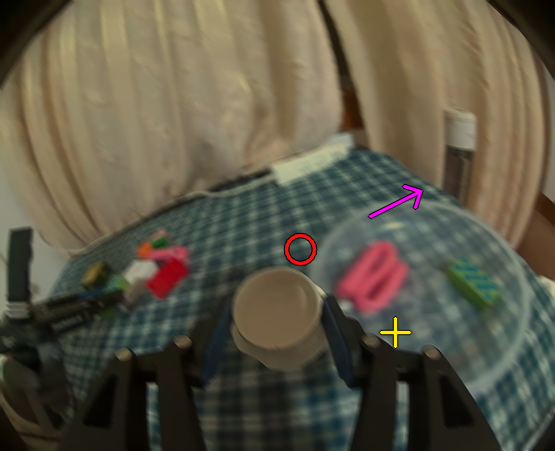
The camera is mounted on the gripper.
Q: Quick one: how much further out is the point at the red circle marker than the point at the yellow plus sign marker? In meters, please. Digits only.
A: 0.116
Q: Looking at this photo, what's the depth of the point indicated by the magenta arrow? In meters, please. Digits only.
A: 0.288
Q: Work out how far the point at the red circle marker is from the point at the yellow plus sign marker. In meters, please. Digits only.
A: 0.153
